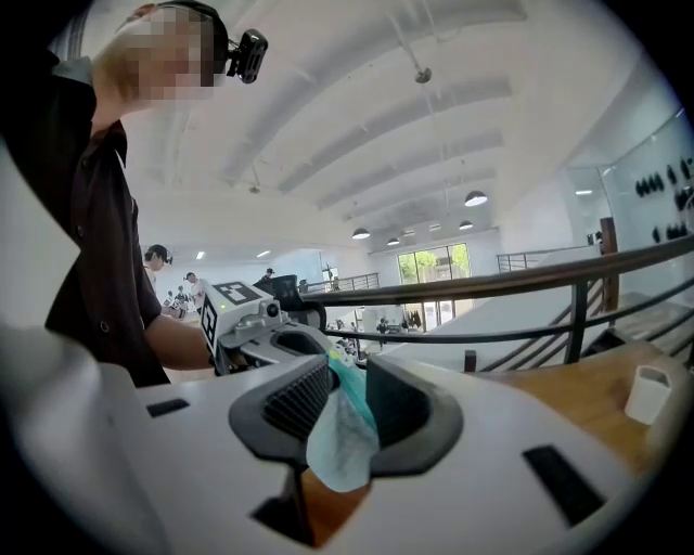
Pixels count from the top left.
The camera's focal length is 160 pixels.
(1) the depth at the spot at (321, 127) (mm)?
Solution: About 2327 millimeters from the camera.
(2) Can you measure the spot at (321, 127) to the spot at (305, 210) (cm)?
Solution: Looks like 295.8 centimeters.
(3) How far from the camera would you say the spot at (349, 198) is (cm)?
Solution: Estimated at 498.3 centimeters.
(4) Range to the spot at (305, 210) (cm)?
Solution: Roughly 508.5 centimeters from the viewpoint.
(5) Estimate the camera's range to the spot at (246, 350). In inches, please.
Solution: I'd estimate 5.7 inches.
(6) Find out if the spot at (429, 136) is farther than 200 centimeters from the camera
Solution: yes
